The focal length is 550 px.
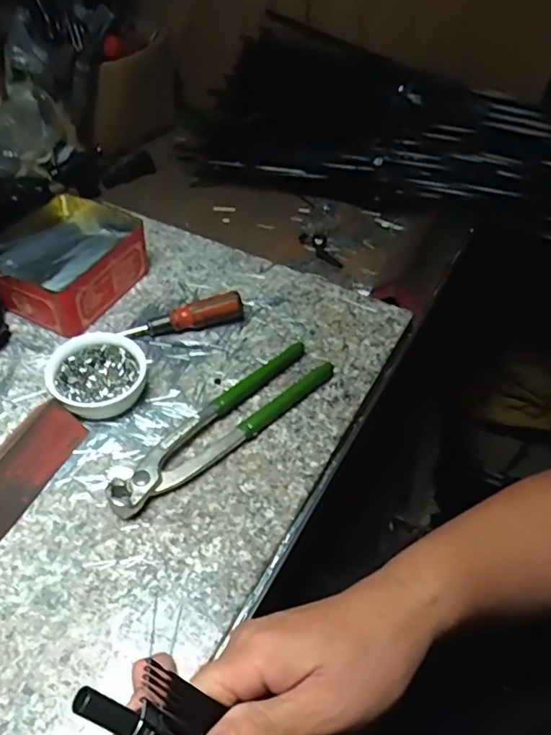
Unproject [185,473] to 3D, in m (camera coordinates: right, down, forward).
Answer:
(-0.062, 0.073, 0.363)

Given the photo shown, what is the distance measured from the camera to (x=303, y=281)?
0.524 meters

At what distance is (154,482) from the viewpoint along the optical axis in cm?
34.8

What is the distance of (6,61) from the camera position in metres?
0.654

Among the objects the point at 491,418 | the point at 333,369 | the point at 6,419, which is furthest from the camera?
the point at 491,418

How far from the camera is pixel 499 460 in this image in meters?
1.293

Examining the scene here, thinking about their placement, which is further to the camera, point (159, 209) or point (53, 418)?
point (159, 209)

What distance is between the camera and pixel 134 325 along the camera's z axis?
18.67 inches

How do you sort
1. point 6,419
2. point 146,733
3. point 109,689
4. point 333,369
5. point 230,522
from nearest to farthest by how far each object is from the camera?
point 146,733, point 109,689, point 230,522, point 6,419, point 333,369

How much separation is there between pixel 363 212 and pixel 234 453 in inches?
15.14

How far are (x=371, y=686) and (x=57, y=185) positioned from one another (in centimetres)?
62.2

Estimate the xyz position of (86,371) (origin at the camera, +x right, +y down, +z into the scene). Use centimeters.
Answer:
(-14.6, 0.3, 41.1)

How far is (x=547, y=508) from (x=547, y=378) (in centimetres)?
91.3

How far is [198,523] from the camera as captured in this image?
344 mm

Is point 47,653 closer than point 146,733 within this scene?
No

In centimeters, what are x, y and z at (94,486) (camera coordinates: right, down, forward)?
(-12.4, 8.2, 35.7)

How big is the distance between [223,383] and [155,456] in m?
0.095

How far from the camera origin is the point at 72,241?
1.655ft

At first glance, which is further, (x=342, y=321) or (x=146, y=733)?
(x=342, y=321)

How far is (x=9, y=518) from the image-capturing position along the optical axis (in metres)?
0.329

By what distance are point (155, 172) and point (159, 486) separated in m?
0.484

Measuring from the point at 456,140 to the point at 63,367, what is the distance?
48.5 cm

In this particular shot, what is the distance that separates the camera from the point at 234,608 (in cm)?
30.8
